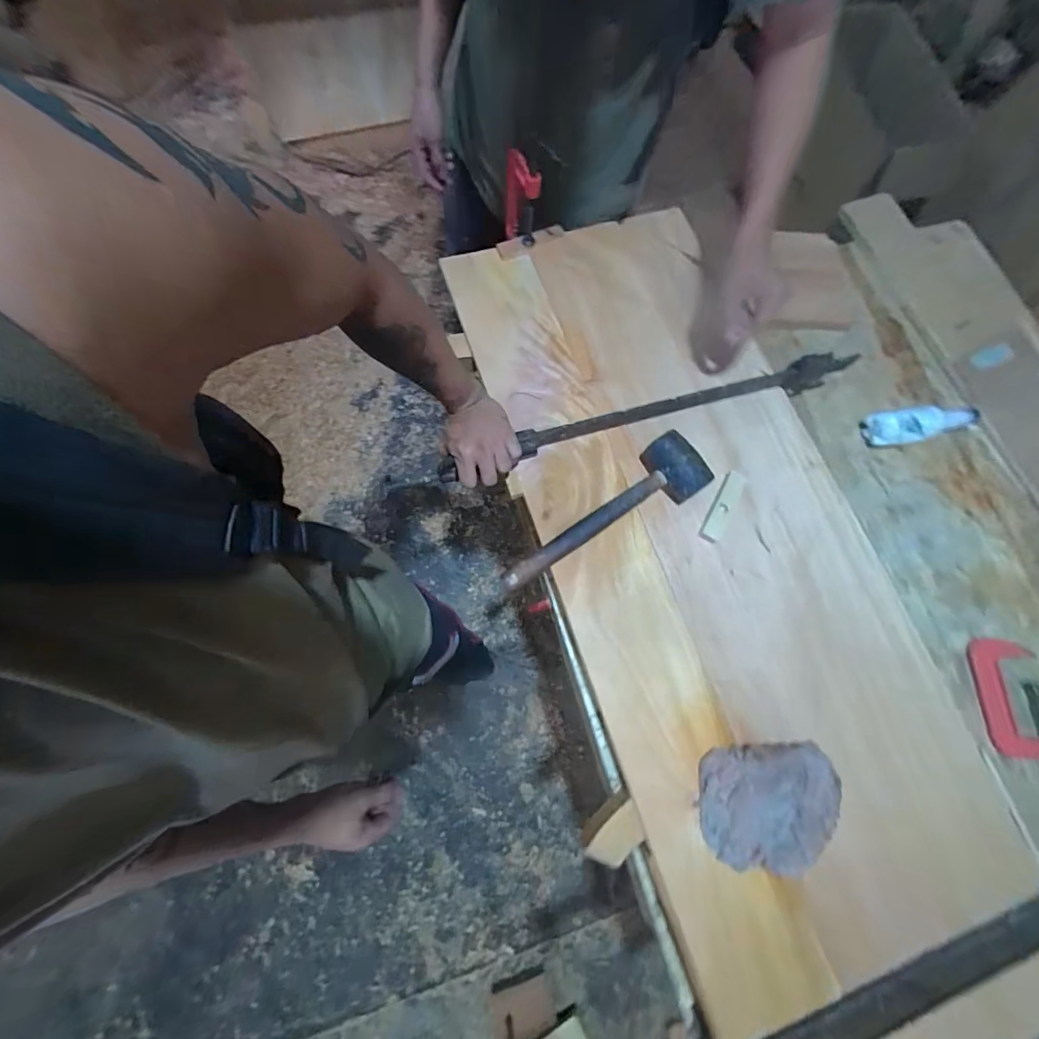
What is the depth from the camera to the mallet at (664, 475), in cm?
63.8
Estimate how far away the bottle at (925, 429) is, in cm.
77.1
